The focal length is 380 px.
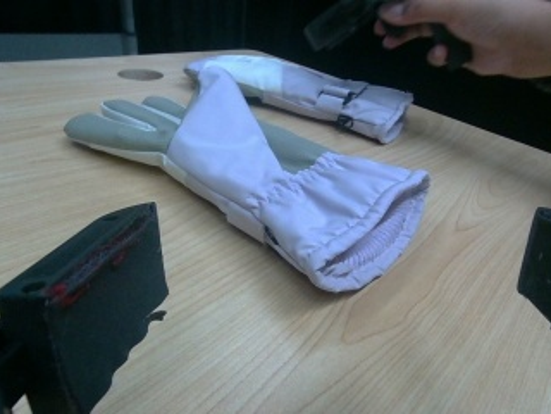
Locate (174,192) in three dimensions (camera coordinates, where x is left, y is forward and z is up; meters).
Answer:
(0.063, 0.244, 0.009)

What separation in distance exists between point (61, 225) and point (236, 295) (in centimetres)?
10.5

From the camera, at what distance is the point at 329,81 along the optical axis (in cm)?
38.4

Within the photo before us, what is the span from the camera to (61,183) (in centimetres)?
24.0

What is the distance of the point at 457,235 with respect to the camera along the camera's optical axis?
0.233 meters

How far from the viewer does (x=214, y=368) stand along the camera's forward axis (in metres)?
0.143

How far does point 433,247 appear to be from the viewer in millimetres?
220

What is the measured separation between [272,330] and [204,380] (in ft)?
0.114

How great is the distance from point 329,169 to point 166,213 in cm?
9.9

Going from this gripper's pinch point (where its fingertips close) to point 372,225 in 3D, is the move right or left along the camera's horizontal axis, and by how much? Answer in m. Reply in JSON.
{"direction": "right", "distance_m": 0.028}

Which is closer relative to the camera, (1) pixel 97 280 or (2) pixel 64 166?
(1) pixel 97 280

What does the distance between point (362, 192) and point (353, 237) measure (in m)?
0.030

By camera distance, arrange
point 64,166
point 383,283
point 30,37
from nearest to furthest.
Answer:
point 383,283
point 64,166
point 30,37

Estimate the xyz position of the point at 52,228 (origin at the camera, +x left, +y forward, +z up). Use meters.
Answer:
(0.115, 0.203, -0.011)

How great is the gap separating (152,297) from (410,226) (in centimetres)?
16.3

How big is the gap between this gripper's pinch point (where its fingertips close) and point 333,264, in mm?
60

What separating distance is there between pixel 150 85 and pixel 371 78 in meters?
0.320

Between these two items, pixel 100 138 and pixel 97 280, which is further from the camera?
pixel 100 138

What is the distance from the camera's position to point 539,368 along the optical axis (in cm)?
15.3

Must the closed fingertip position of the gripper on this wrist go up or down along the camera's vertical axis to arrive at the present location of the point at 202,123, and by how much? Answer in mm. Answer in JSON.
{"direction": "up", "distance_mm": 60}

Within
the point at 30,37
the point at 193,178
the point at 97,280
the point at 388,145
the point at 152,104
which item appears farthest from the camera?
the point at 30,37

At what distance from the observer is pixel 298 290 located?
0.594ft

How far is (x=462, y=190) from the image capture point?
28.6 cm

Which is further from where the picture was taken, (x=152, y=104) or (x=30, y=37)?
(x=30, y=37)

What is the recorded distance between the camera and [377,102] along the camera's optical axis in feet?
1.168

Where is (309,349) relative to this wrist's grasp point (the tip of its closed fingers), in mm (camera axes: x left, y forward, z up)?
(5, 41, -51)

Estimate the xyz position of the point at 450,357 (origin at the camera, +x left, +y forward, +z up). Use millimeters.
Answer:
(-75, 154, -65)
